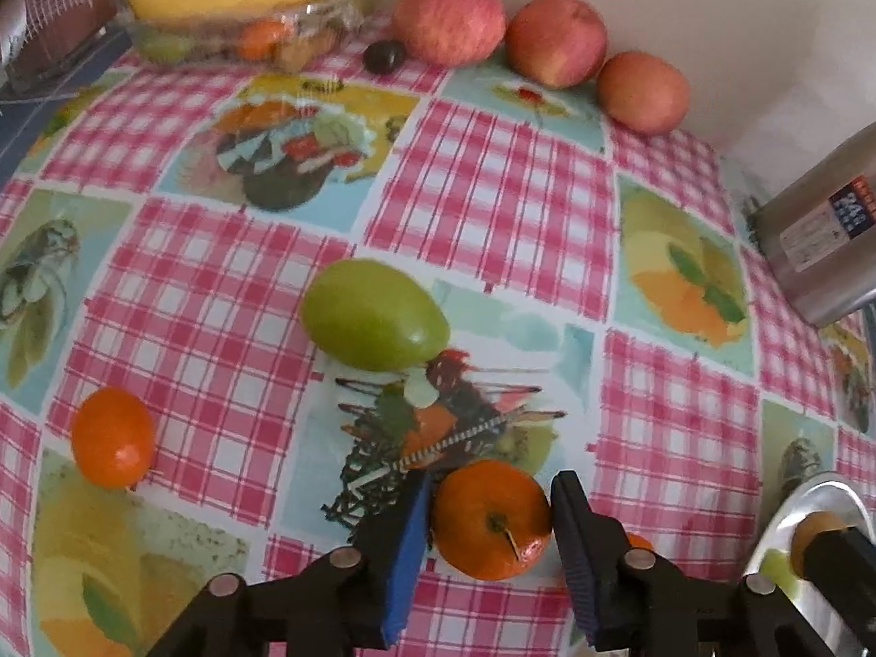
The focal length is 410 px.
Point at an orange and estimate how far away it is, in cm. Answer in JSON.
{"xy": [492, 513], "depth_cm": 11.1}
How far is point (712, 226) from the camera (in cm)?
25.7
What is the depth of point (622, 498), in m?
0.172
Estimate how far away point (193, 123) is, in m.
0.157
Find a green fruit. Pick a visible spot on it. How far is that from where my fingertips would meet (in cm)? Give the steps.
Where the fingertips would meet: pixel (486, 478), depth ≈ 13.1 cm
Green fruit: pixel (365, 313), depth ≈ 12.8 cm
Ahead = object depth − fingertip depth = 12.8 − 13.1 = -0.3 cm
Right of the fingertips ≈ -3.9 cm
Down from the fingertips ≈ -5.4 cm
Distance = √(ahead² + right² + down²) = √((-0.3)² + (-3.9)² + (-5.4)²) = 6.7 cm
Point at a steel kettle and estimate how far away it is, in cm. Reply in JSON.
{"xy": [816, 225], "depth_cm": 22.3}
